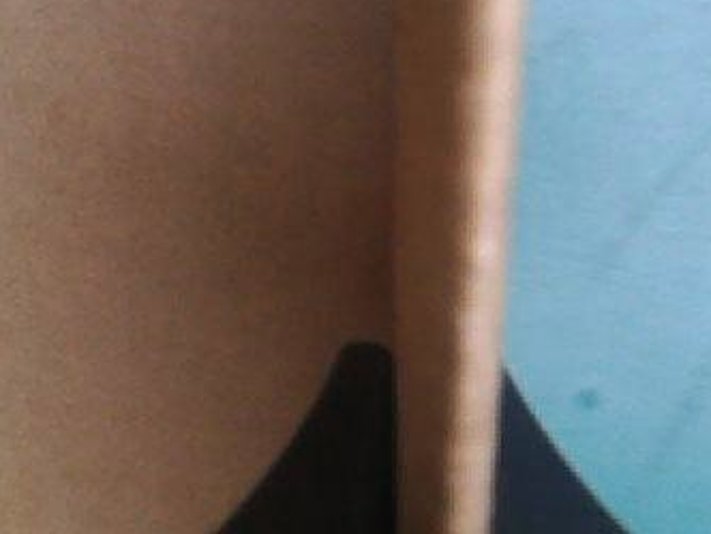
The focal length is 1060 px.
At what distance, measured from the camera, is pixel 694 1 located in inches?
7.72

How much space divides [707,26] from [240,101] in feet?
0.301

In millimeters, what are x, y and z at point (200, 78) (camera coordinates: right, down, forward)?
(-26, -31, 175)

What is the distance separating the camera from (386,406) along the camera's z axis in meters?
0.104

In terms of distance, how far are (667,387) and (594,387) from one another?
0.015m

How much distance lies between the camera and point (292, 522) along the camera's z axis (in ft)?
0.278

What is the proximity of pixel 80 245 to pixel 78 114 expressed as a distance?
0.076ft

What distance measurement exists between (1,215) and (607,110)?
0.371 feet

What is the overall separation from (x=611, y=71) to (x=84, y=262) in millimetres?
104

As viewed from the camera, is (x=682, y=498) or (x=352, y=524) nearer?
(x=352, y=524)

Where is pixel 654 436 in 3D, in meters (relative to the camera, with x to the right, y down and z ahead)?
(0.063, 0.035, 0.225)

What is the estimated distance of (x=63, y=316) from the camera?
0.191 m

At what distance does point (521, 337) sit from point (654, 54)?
0.063 m

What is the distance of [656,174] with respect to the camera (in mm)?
207

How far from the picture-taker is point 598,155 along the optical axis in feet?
0.674

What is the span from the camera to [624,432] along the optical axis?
0.225 meters

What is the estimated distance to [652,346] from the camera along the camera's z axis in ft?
0.719

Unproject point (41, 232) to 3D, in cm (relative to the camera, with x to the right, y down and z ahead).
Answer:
(-5.4, -0.6, 18.6)

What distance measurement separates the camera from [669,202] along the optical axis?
20.9 centimetres
